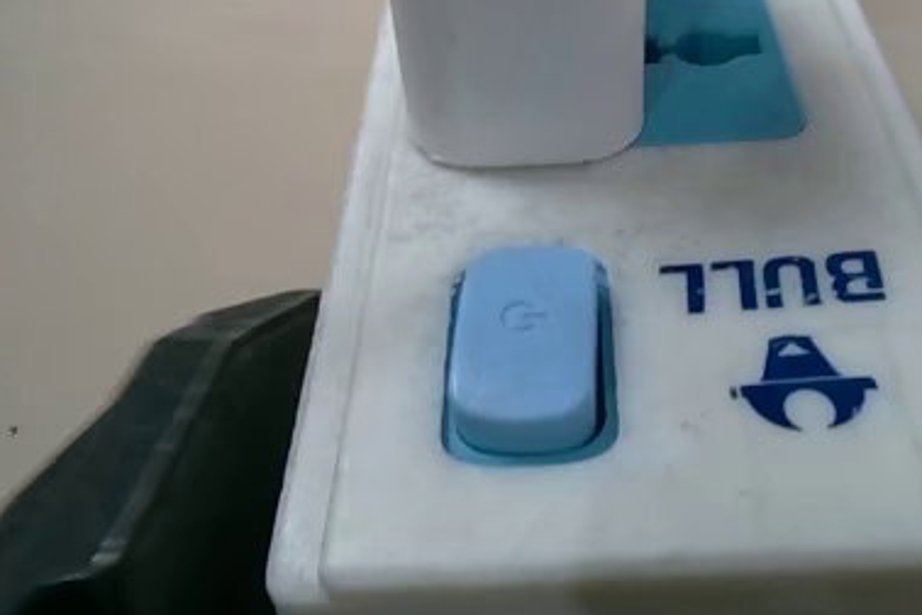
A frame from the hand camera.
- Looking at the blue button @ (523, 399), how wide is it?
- 0.011 meters.
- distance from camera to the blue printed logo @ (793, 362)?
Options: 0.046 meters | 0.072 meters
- 0.072 meters
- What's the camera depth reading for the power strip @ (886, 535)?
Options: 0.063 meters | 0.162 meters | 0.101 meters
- 0.063 meters
